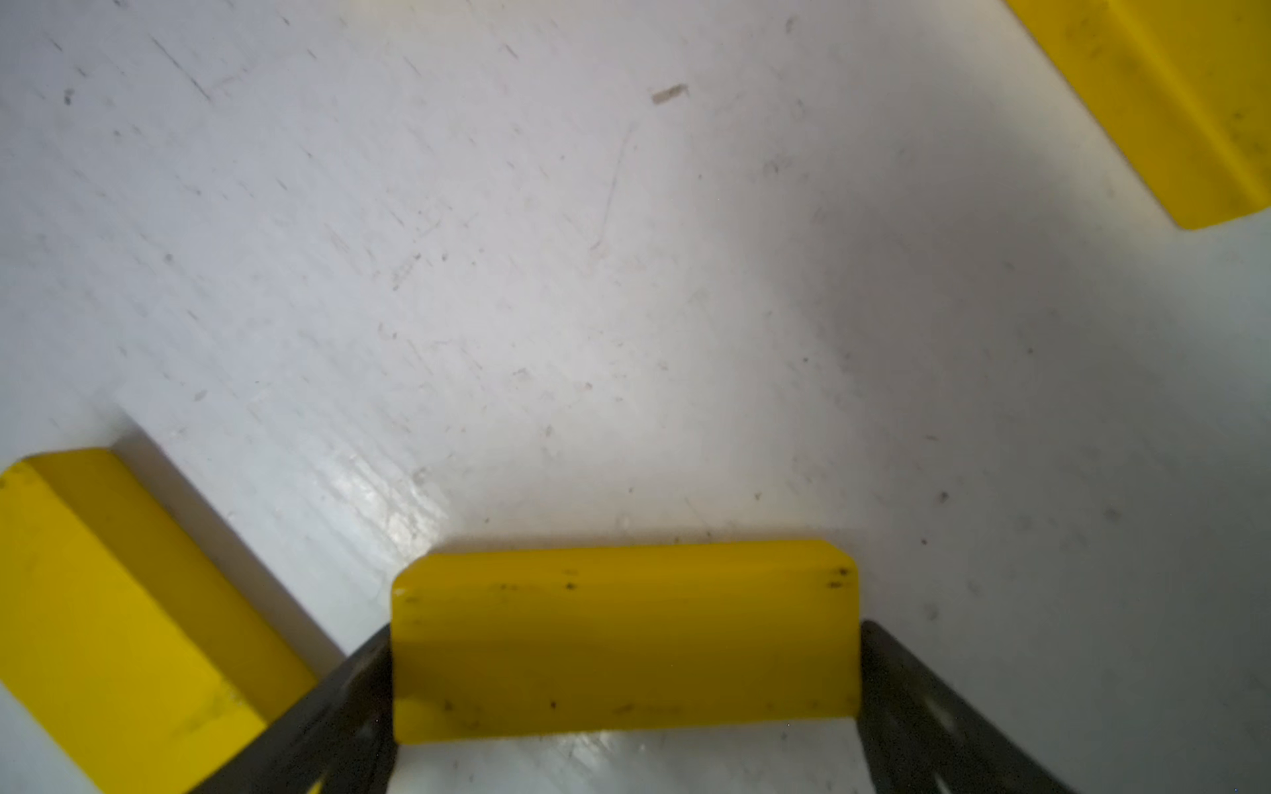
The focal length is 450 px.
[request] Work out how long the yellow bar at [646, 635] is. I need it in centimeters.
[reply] 9.0
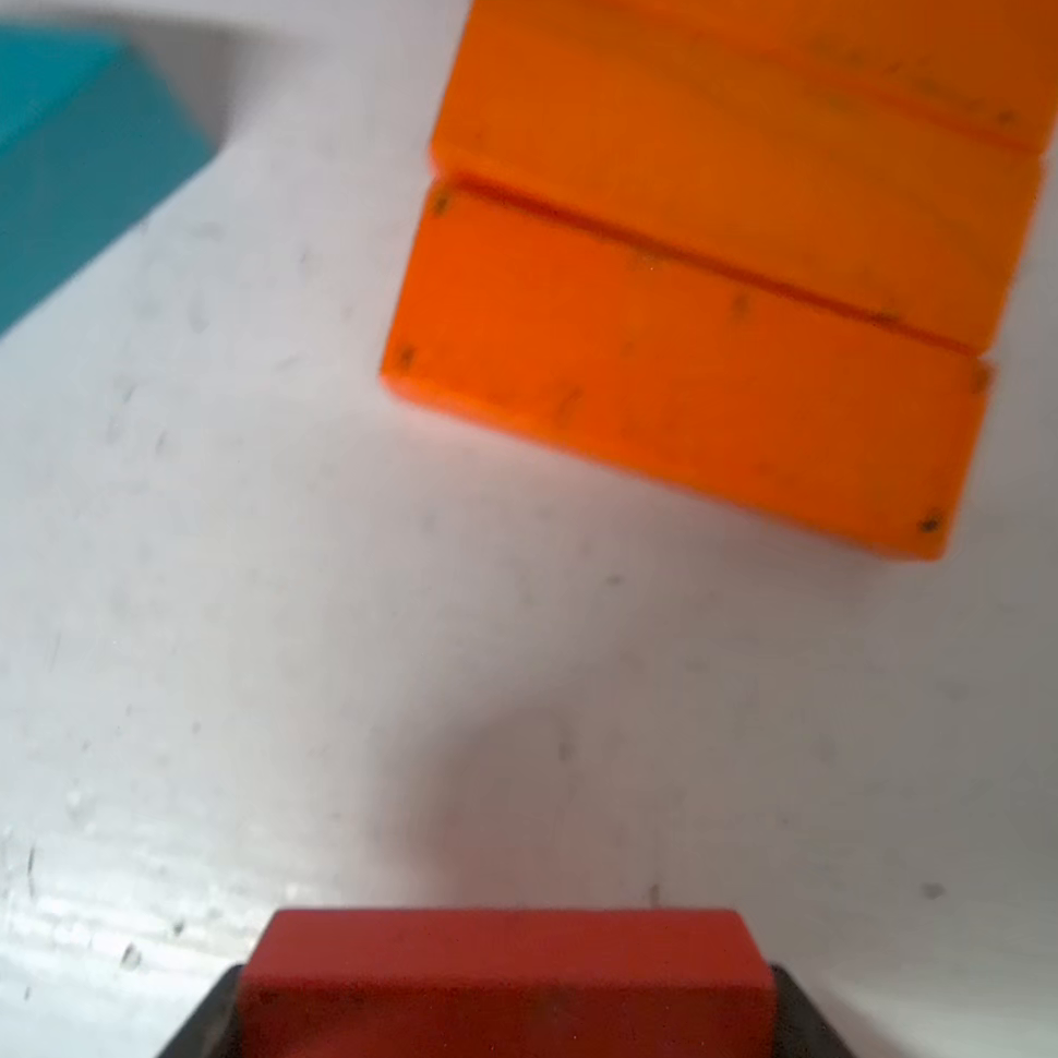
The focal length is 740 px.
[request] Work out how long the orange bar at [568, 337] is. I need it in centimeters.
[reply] 8.8
